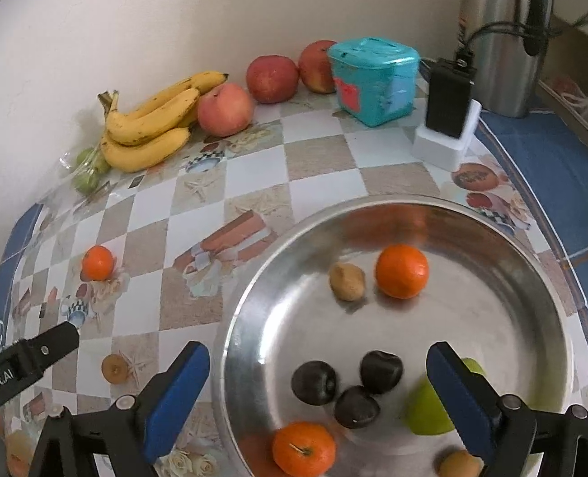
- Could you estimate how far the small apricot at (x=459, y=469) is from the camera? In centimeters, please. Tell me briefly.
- Depth: 9 cm.
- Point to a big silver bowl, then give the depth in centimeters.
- (x=538, y=281), 13 cm
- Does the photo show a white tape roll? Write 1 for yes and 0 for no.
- 0
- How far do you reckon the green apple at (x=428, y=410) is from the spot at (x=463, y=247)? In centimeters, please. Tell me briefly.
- 12 cm or so.
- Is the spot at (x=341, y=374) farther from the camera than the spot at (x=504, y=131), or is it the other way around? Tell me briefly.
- The spot at (x=504, y=131).
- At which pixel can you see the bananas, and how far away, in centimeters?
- (x=151, y=125), 31 cm
